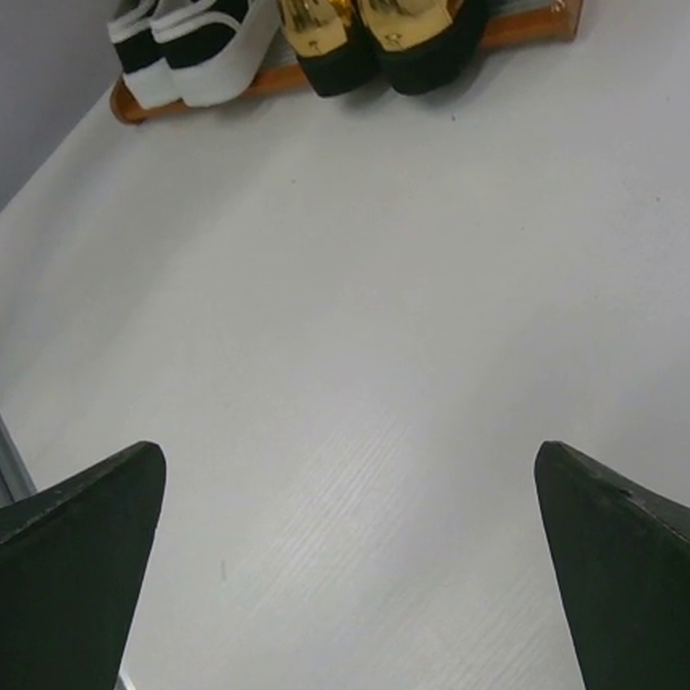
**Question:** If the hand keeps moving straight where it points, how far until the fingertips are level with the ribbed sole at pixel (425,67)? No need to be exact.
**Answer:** 382 mm

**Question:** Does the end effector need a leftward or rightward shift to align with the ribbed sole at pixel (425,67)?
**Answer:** Right

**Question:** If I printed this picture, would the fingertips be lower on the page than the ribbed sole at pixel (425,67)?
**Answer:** Yes

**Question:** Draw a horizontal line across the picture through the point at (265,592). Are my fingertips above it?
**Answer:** Yes

